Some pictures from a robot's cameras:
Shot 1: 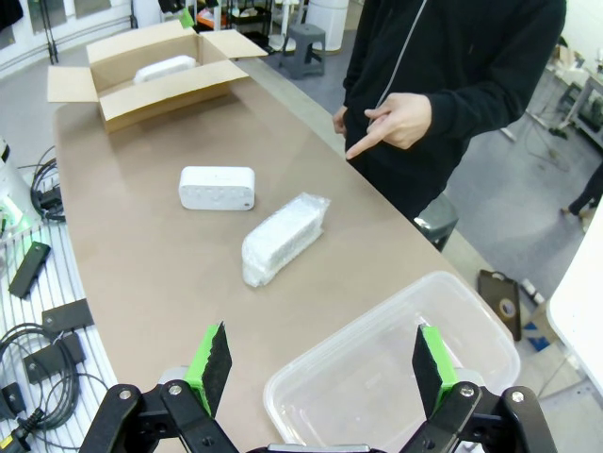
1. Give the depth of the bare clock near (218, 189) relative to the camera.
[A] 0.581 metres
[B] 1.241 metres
A
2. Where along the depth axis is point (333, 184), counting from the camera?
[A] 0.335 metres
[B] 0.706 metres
B
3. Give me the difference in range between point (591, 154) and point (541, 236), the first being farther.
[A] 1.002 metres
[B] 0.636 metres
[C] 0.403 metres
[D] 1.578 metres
A
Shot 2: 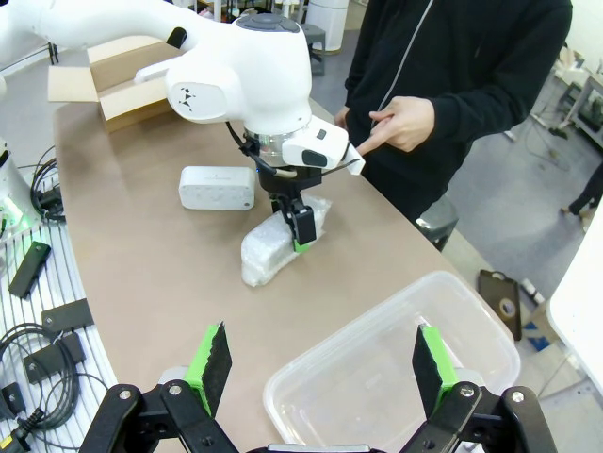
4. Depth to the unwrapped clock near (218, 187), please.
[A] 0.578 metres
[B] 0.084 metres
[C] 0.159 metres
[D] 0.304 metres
A
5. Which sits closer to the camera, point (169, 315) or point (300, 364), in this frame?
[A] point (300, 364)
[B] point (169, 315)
A
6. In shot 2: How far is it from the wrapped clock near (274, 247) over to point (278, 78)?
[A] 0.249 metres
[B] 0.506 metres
A
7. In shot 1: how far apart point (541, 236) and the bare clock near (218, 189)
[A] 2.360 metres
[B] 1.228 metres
A
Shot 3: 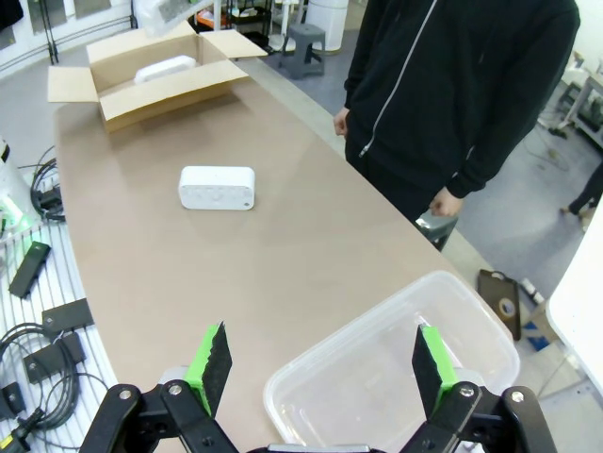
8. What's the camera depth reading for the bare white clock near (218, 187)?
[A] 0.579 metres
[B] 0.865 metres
A
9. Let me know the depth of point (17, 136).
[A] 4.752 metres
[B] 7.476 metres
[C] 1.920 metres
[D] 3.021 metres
C
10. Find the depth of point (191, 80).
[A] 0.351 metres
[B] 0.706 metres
B
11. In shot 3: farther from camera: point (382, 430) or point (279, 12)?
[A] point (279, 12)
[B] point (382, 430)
A
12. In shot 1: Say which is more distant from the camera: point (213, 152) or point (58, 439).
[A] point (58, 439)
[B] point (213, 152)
B
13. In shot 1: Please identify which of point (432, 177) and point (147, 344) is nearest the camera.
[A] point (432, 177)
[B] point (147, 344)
B
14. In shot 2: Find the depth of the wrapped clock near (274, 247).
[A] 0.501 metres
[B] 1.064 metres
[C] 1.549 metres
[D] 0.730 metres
A
